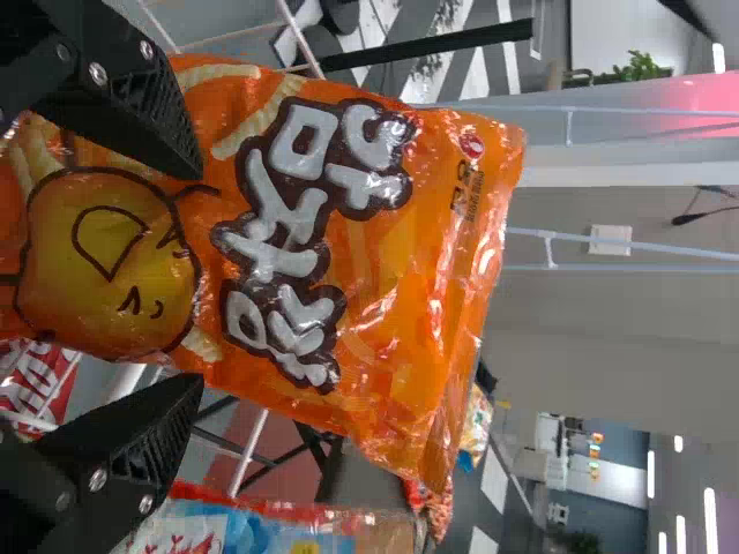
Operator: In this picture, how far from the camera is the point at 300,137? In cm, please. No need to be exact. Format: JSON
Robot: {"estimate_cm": 18}
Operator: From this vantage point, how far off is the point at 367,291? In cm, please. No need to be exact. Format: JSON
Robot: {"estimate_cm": 17}
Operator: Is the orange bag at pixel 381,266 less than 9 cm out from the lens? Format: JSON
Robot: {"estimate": false}
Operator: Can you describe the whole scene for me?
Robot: A black two-jawed gripper is at a shiny orange snack bag with large Korean lettering and a smiling cartoon face. Other colourful packages and wire racks are nearby, and behind them is an indoor space with grey walls, bright ceiling lights and a black-and-white patterned floor. The picture appears turned on its side.
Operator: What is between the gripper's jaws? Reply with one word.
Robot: Bag
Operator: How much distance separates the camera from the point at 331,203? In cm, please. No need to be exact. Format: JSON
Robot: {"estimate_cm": 17}
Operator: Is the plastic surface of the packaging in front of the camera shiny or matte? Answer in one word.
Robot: Shiny
